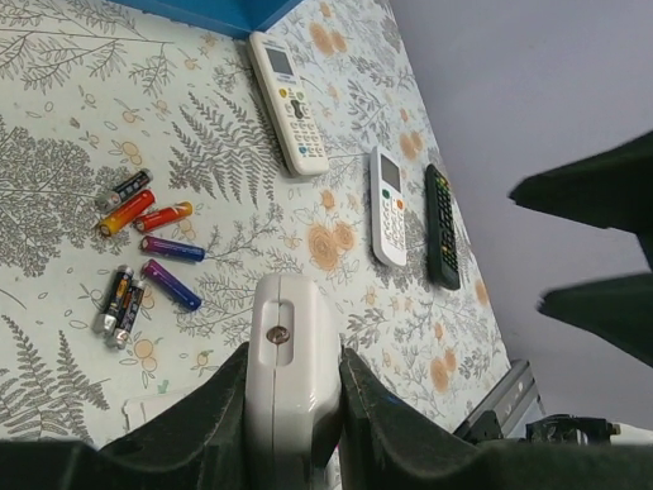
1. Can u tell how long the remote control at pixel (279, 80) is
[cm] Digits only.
13.2
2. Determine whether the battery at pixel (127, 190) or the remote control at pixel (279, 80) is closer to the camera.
battery
